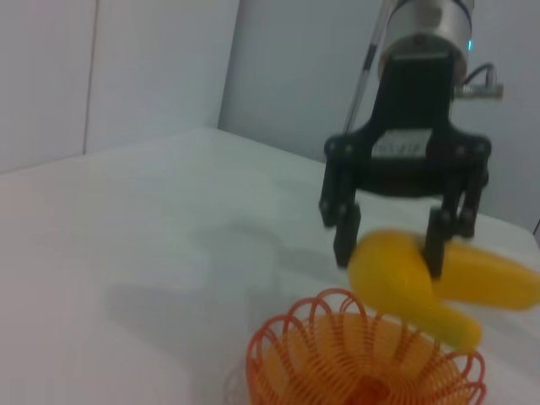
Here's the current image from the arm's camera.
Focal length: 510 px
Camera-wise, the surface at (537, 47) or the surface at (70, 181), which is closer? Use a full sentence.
Measured from the camera, the closer of the surface at (537, 47) and the surface at (70, 181) is the surface at (70, 181).
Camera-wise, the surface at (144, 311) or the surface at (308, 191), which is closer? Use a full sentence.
Measured from the camera, the closer of the surface at (144, 311) and the surface at (308, 191) is the surface at (144, 311).
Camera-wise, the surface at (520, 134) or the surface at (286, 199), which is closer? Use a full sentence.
Measured from the camera, the closer of the surface at (520, 134) and the surface at (286, 199) is the surface at (286, 199).
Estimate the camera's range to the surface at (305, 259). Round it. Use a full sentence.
In this image, the depth of the surface at (305, 259) is roughly 53cm.
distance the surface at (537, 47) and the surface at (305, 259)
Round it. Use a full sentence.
Measured in 3D, the distance from the surface at (537, 47) to the surface at (305, 259) is 55cm.
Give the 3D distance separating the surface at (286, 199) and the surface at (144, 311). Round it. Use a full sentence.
Going straight from the surface at (286, 199) to the surface at (144, 311) covers 34cm.
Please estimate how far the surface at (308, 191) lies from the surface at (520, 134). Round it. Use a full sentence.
The surface at (308, 191) and the surface at (520, 134) are 37cm apart.
